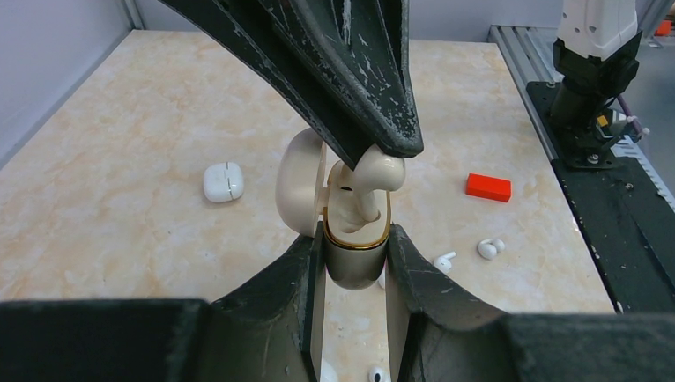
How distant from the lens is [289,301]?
0.076 m

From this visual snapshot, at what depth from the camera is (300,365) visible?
0.081 m

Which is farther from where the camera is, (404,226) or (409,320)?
(404,226)

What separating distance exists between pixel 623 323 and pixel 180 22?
35.64 inches

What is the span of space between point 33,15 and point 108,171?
29.2 centimetres

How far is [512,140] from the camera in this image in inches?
20.64

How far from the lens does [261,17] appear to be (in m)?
0.104

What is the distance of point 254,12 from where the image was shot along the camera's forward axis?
0.104 m

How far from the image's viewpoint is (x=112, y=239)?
420 mm

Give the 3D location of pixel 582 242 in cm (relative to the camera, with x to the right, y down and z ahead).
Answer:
(27.3, 5.7, 40.9)

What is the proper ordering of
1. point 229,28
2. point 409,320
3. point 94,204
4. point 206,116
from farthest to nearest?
point 206,116 → point 94,204 → point 229,28 → point 409,320

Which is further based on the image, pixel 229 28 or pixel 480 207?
pixel 480 207

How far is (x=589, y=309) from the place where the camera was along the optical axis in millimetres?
357

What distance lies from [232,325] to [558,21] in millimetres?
909

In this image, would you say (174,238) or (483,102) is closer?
(174,238)

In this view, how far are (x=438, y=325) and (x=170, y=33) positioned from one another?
829 millimetres

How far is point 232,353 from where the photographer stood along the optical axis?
0.049 meters

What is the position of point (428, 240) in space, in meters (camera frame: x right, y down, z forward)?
(0.100, 0.054, 0.413)

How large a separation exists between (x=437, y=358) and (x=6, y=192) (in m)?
0.584

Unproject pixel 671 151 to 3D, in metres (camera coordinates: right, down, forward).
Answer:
(0.462, -0.054, 0.501)

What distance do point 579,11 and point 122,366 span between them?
500 millimetres

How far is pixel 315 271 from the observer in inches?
4.10

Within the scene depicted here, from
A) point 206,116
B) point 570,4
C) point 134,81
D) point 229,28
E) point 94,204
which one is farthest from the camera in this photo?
point 134,81
